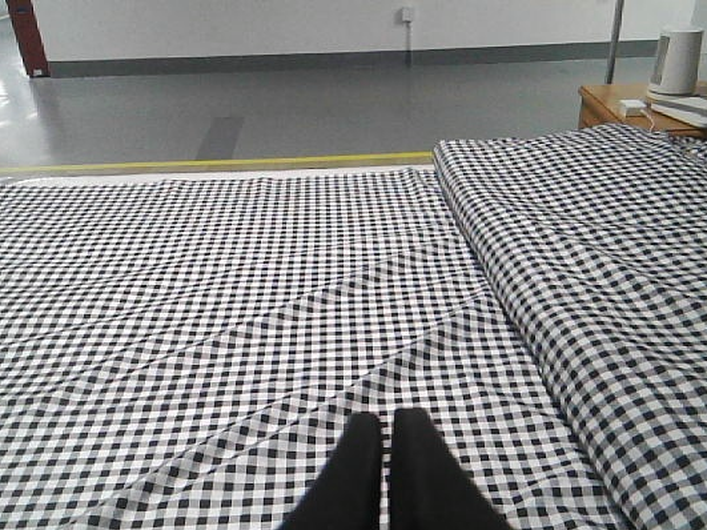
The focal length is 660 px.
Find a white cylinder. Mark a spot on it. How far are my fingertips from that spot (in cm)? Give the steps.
Where the fingertips would meet: pixel (390, 456), depth ~ 12.0 cm
White cylinder: pixel (678, 49), depth ~ 183.0 cm
Forward = object depth - fingertip depth = 183.0 - 12.0 = 171.0 cm
Right of the fingertips ~ 79.8 cm
Down from the fingertips ~ -70.3 cm
Total distance = sqrt(forward**2 + right**2 + down**2) = sqrt(171.0**2 + 79.8**2 + (-70.3)**2) = 201.4 cm
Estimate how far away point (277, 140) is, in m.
3.36
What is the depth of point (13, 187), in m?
1.43
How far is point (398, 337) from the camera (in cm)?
91.4
